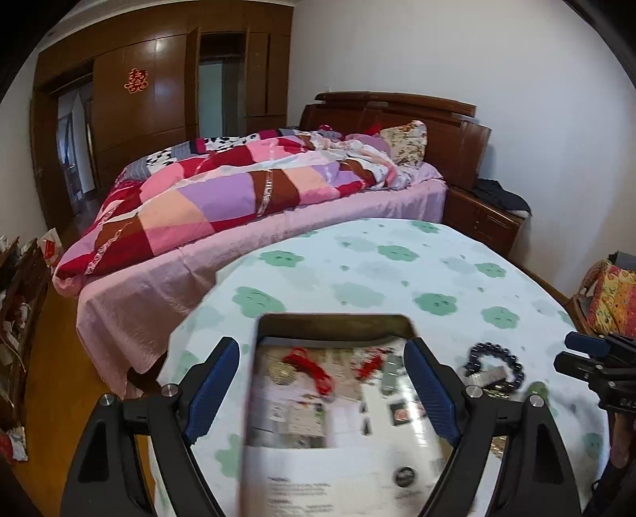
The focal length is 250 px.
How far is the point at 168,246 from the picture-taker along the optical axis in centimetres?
61.7

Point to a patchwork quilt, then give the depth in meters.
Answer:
[247,187], 0.768 meters

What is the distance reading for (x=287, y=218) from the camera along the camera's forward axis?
0.836 meters

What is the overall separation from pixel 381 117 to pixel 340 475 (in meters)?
2.154

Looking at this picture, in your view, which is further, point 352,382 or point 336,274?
point 336,274

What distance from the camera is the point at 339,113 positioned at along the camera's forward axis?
78.90 inches

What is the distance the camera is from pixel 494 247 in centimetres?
117.3

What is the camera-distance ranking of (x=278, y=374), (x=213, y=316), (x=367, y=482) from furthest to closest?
(x=213, y=316)
(x=278, y=374)
(x=367, y=482)

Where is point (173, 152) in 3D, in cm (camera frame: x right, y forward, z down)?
(-106.7, 138.4, -88.1)

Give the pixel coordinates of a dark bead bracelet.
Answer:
(495,358)

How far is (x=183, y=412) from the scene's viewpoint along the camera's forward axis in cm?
6.1

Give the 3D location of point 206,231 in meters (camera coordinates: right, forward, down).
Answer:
(-0.350, 0.684, -0.131)

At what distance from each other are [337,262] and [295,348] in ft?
0.550

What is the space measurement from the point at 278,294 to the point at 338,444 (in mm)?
189

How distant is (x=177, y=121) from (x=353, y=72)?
6.781ft

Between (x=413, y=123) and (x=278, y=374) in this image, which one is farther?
(x=413, y=123)

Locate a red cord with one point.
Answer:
(371, 366)

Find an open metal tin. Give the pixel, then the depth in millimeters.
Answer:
[334, 320], 228 millimeters

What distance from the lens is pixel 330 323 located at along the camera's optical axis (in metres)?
0.230

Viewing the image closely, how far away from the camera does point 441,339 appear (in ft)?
0.844

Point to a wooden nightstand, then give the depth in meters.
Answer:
[481, 223], 1.207 meters

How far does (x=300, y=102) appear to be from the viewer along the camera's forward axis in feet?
8.629
